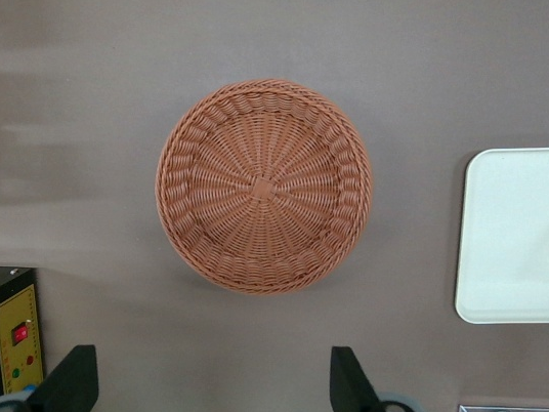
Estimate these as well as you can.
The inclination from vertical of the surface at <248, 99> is 30 deg.
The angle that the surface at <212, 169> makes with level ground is 4 deg.
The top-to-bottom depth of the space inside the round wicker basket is 4.6 centimetres.
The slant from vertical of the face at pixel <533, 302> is 90 deg.
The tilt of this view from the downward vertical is 9 deg.
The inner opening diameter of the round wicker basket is 27.1 centimetres.
